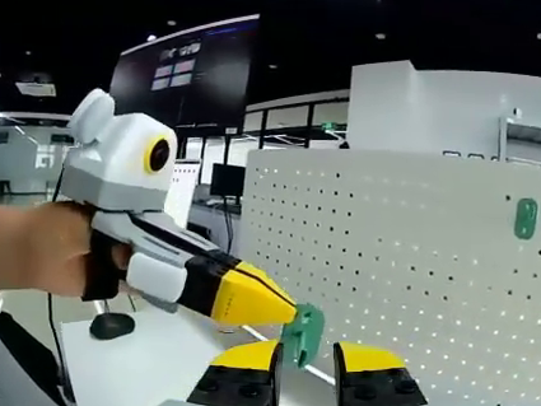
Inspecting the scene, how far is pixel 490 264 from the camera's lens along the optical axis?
0.216 metres

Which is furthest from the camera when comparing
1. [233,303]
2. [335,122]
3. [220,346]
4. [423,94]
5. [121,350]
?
[335,122]

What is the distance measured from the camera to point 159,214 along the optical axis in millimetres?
198

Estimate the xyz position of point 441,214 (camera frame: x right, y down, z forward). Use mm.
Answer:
(195, 12, 265)

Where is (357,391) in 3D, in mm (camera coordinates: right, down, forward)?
(24, 56, 62)

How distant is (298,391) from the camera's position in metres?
0.344

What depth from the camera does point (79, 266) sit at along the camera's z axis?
0.497 feet

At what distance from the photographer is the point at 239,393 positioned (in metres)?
0.063

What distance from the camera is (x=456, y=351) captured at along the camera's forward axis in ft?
0.759

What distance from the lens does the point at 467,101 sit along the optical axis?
205.6cm

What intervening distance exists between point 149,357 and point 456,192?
0.528 metres

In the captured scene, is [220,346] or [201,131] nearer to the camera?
[220,346]

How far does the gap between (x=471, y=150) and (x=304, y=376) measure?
2673 mm

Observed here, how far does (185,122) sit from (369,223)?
55.4 cm

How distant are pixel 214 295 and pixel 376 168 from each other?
0.901ft

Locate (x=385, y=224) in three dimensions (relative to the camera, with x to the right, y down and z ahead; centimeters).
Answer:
(14.5, 2.7, 31.9)

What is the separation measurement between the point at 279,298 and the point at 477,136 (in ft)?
9.295

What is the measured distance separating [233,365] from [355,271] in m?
0.303

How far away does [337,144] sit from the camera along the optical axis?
146.40 inches

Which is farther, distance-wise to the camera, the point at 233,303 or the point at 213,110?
the point at 213,110

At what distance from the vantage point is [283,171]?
1.493 feet

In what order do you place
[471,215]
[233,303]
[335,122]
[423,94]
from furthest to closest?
[335,122] > [423,94] > [471,215] > [233,303]
